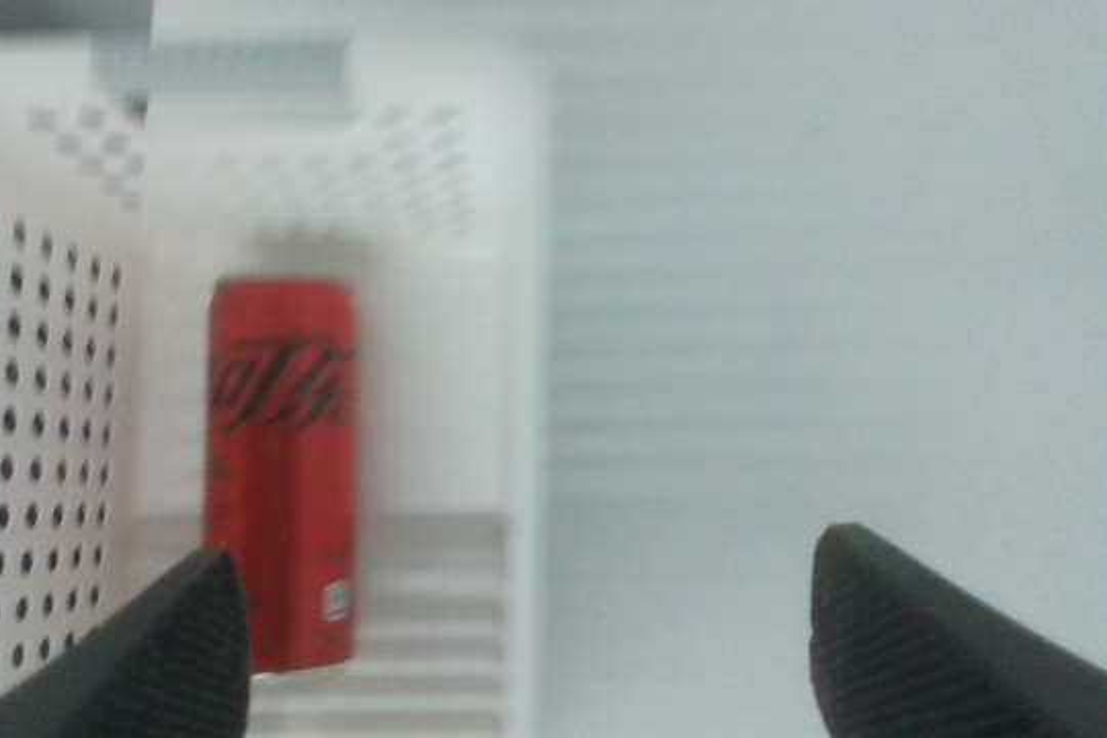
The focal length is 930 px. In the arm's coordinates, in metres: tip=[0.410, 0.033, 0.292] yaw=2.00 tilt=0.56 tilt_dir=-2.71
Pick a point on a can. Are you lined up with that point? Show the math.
Can: pixel (281, 482)
Spot straight below the gripper: (529, 569)
Offset right in the image ≈ -0.079 m
Offset up in the image ≈ 0.031 m
Image right, in the arm's axes = (cos(yaw), sin(yaw)) = (cos(2.00), sin(2.00)) = (-0.416, 0.909)
Image up, in the arm's axes = (-sin(yaw), cos(yaw)) = (-0.909, -0.416)
Move = offset right * image right + offset up * image up = -0.079 * (-0.416, 0.909) + 0.031 * (-0.909, -0.416) = (0.005, -0.085) m
Target = tip + move = (0.410, 0.033) + (0.005, -0.085) = (0.415, -0.052) m
Distance to move = sqrt(0.005^2 + (-0.085)^2) = 0.085 m
Lined up (within 0.02 m)? 0.085 >= 0.02, so no
